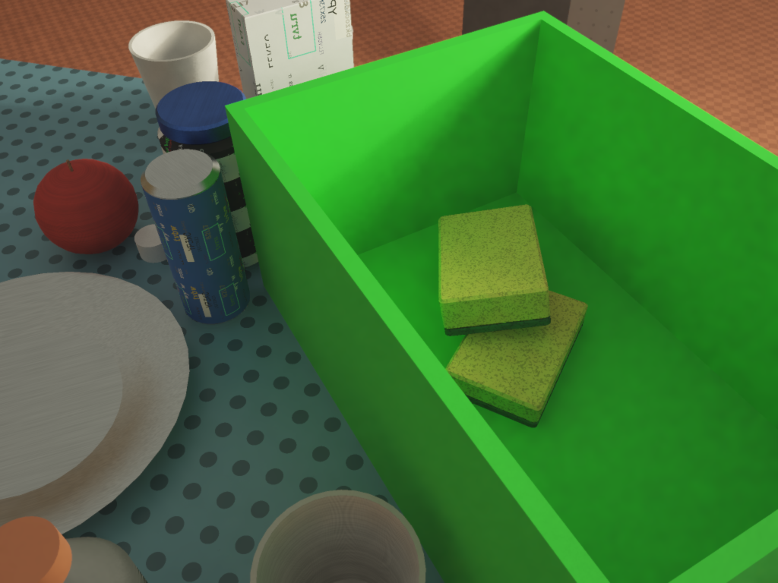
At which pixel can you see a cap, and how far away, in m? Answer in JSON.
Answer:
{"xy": [150, 244], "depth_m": 0.592}

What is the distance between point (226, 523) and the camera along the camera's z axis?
0.44 metres

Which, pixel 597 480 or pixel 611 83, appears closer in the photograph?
pixel 597 480

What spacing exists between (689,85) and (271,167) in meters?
2.28

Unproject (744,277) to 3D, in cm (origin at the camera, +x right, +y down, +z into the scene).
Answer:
(22.9, -0.9, 45.3)

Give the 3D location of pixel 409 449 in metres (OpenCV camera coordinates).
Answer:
(0.011, 0.084, 0.372)

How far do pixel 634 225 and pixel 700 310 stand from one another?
79 mm

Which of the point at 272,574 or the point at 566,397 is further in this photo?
the point at 566,397

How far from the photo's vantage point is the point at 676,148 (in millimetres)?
463

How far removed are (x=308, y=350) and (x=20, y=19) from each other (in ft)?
9.43

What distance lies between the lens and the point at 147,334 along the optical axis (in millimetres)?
531

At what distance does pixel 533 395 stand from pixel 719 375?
0.480 ft

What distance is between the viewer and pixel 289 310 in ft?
1.72

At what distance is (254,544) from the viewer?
431 mm

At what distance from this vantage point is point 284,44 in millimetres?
554

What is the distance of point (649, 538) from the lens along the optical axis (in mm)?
426

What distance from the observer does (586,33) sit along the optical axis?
2341 mm

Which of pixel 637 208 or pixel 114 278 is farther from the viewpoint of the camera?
pixel 114 278

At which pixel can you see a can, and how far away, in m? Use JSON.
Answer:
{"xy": [197, 234], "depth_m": 0.482}
